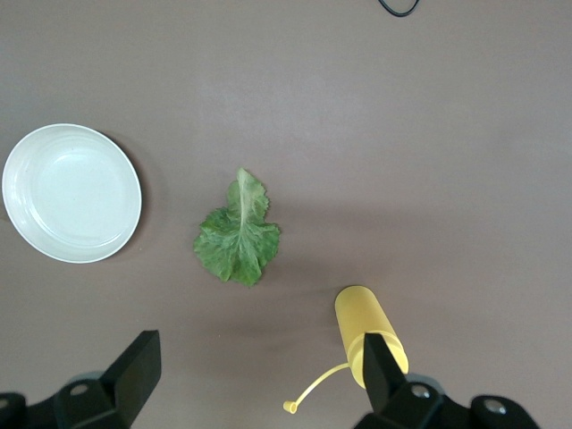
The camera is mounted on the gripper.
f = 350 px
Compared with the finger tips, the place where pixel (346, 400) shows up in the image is lower.
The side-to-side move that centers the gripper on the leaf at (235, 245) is 6 cm left.
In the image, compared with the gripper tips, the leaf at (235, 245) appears higher.
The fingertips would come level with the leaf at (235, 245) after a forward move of 34 cm.
